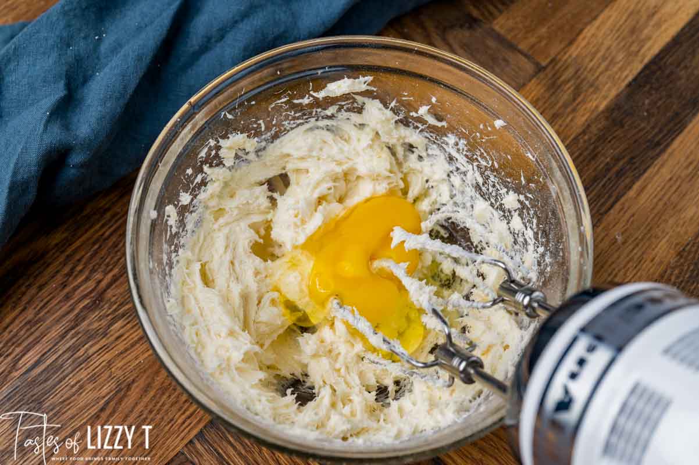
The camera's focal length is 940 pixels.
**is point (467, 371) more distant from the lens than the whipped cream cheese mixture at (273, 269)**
no

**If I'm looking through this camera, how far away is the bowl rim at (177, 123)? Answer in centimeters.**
approx. 44.0 cm

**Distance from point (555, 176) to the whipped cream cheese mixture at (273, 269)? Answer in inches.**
approx. 5.6 in

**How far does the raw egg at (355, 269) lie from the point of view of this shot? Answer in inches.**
approx. 17.8 in

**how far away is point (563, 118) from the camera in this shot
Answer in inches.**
approx. 19.8 in

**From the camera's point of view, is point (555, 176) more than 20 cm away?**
yes

